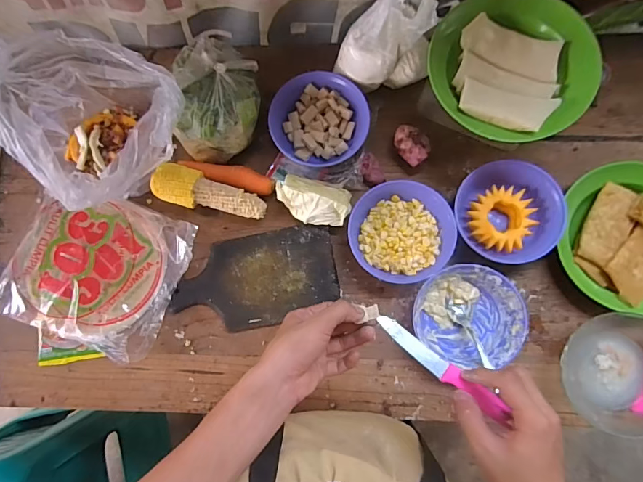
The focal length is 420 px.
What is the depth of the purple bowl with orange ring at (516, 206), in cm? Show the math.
Opposite edges: (453, 210), (566, 210)
Real size: about 16.6 cm
Size in pixels = 566 - 453 = 113 px
Depth = focal length * real size / size in pixels = 420 * 16.6 / 113 = 61.7 cm
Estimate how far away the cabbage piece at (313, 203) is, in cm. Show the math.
Opposite edges: (275, 190), (351, 208)
Real size: about 11.6 cm
Size in pixels = sqrt((351 - 275)^2 + (208 - 190)^2) = 78 px
Depth = focal length * real size / size in pixels = 420 * 11.6 / 78 = 62.5 cm
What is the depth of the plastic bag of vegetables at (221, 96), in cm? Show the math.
Opposite edges: (214, 29), (220, 163)
Real size: about 19.6 cm
Size in pixels = sqrt((220 - 214)^2 + (163 - 29)^2) = 134 px
Depth = focal length * real size / size in pixels = 420 * 19.6 / 134 = 61.4 cm
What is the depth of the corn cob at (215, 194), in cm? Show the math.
Opposite edges: (150, 176), (266, 211)
Real size: about 18.2 cm
Size in pixels = sqrt((266 - 150)^2 + (211 - 176)^2) = 121 px
Depth = focal length * real size / size in pixels = 420 * 18.2 / 121 = 63.2 cm
